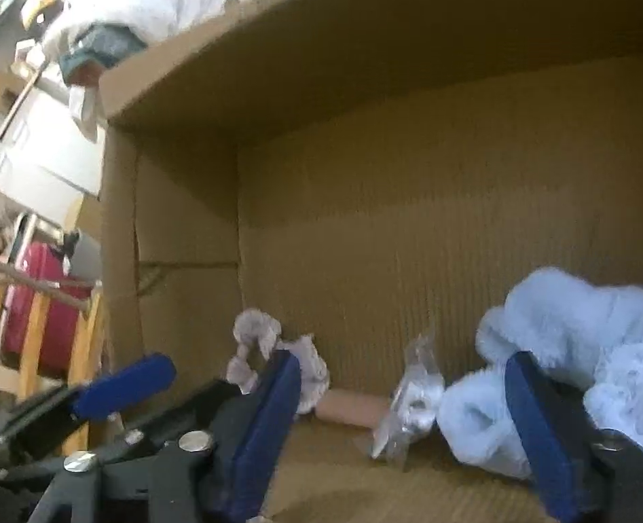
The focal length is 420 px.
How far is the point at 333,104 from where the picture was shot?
21.6cm

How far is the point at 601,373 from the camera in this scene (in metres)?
0.104

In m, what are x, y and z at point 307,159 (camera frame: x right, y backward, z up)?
(-0.010, -0.248, 0.061)

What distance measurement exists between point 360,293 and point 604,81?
16.3 cm

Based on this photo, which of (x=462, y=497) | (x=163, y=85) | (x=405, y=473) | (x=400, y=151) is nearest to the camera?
(x=462, y=497)

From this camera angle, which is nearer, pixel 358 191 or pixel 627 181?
pixel 627 181

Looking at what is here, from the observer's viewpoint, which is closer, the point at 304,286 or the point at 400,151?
the point at 400,151

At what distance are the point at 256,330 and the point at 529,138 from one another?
18.7 cm

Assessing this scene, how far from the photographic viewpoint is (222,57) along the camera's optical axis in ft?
0.517

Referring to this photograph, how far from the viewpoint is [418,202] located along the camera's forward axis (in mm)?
202

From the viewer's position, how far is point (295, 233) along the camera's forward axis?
0.832ft

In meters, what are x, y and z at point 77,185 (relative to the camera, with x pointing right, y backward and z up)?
(-1.562, -2.285, 0.451)

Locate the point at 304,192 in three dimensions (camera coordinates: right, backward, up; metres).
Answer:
(-0.011, -0.249, 0.041)

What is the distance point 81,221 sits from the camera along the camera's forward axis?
6.476 feet

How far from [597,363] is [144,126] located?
0.247m

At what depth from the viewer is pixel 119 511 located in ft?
0.233

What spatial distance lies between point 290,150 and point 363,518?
0.680 feet

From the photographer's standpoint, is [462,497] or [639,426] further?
[462,497]

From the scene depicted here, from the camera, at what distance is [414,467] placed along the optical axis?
0.160m

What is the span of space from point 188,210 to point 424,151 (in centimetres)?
14.9

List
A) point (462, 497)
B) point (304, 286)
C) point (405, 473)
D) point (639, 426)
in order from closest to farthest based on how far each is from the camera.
1. point (639, 426)
2. point (462, 497)
3. point (405, 473)
4. point (304, 286)

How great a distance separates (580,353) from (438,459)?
0.267 ft

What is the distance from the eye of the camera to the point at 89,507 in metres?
0.062
